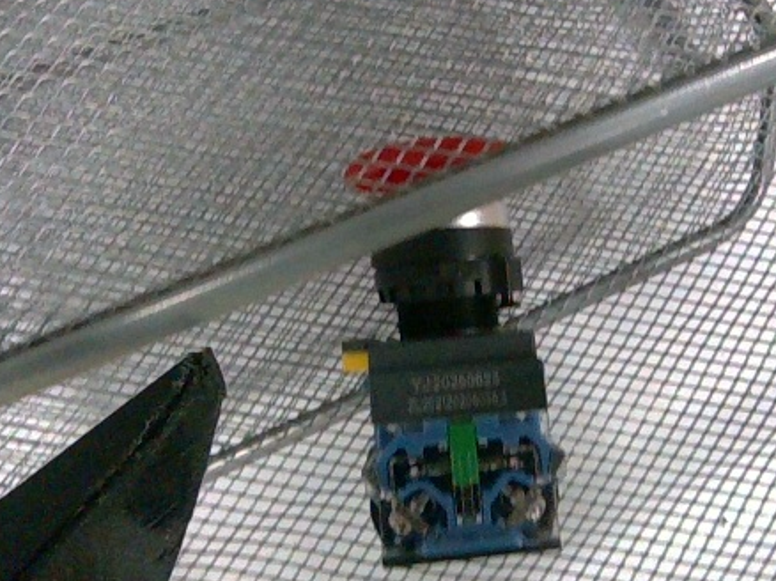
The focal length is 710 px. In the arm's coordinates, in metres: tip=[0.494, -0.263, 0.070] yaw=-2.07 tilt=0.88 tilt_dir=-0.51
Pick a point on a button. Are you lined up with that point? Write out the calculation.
Button: pixel (461, 440)
Spot straight below the gripper: (475, 385)
Gap right in the image ≈ -0.002 m
Gap up in the image ≈ -0.009 m
Image right, in the arm's axes = (cos(yaw), sin(yaw)) = (cos(-2.07), sin(-2.07)) = (-0.479, -0.878)
Image up, in the arm's axes = (-sin(yaw), cos(yaw)) = (0.878, -0.479)
Move = gap right * image right + gap up * image up = -0.002 * (-0.479, -0.878) + (-0.009) * (0.878, -0.479) = (-0.007, 0.006) m
New position = tip + move = (0.494, -0.263) + (-0.007, 0.006) = (0.487, -0.257) m
Length of the move = sqrt((-0.007)^2 + 0.006^2) = 0.009 m
Lined up (within 0.02 m)? 0.009 < 0.02, so yes
